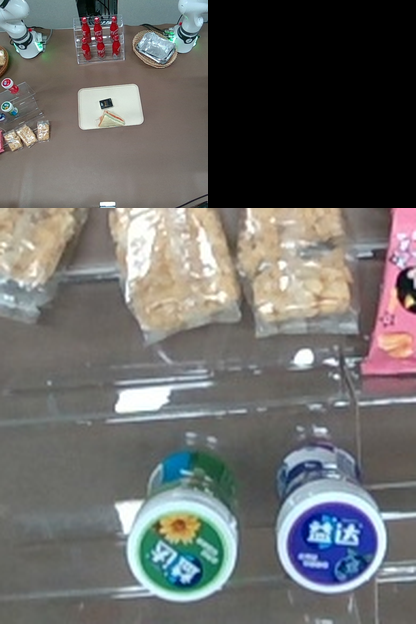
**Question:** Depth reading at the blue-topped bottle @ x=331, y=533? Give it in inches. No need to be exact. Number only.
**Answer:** 16

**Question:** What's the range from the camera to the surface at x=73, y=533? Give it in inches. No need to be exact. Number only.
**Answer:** 24

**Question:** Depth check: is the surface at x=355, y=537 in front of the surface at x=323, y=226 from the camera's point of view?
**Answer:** Yes

